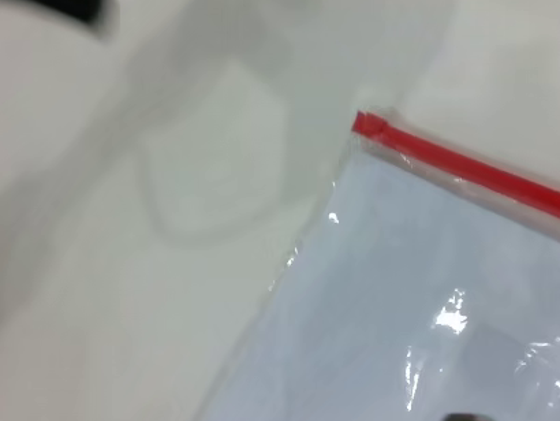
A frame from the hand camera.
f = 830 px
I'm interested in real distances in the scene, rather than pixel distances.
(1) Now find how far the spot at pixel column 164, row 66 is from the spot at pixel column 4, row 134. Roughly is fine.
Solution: Roughly 20 cm
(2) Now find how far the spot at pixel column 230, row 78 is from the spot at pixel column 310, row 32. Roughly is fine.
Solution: Roughly 6 cm
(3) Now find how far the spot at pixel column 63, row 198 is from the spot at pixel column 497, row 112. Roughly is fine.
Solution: Roughly 33 cm
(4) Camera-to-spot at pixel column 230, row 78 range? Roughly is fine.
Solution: Roughly 50 cm
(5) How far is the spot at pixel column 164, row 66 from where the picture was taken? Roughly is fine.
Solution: Roughly 55 cm
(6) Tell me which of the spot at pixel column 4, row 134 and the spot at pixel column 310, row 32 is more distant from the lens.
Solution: The spot at pixel column 4, row 134
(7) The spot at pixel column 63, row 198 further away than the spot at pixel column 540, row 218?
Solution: Yes
